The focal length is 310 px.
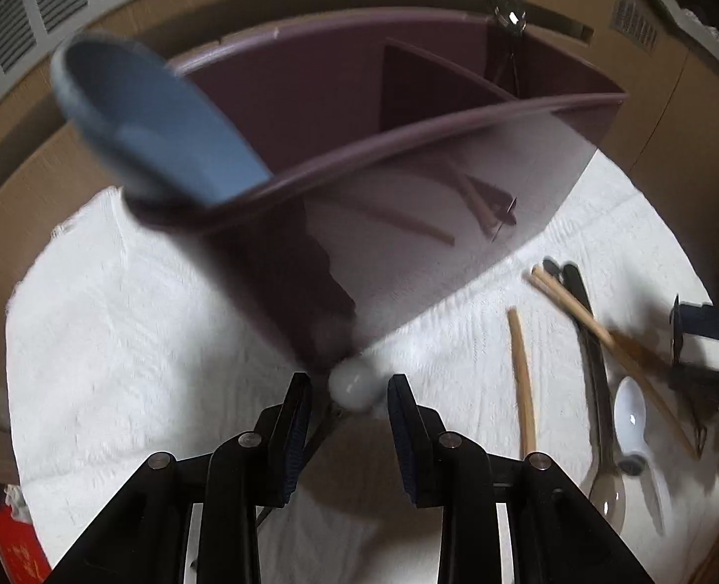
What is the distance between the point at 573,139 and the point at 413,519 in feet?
0.502

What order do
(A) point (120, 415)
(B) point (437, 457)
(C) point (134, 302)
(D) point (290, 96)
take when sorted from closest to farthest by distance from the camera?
(B) point (437, 457), (D) point (290, 96), (A) point (120, 415), (C) point (134, 302)

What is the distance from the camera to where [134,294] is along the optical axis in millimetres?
145

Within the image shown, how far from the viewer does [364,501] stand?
0.103 m

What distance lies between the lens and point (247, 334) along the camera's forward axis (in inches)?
5.36

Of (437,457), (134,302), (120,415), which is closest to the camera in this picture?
(437,457)

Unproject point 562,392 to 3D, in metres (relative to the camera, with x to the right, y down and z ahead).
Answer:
(0.100, 0.048, 0.120)

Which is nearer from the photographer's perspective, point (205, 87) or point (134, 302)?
point (205, 87)

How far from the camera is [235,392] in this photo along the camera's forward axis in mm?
123

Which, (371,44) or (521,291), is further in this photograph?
(521,291)

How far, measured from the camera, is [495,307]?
141mm

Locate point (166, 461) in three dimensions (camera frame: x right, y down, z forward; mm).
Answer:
(-52, 46, 61)

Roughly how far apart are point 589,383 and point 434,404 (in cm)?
8.7

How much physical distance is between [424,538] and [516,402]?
0.072m

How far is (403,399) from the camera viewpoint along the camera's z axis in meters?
0.100

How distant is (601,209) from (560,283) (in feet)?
0.327

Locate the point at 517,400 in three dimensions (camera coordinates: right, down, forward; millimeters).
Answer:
(73, 49, 120)

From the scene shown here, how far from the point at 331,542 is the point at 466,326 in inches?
4.47

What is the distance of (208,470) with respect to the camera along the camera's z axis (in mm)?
61

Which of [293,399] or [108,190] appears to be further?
[108,190]

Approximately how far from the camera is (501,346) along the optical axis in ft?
0.433

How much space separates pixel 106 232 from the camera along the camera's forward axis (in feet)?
0.518

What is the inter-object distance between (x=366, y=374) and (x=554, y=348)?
96mm
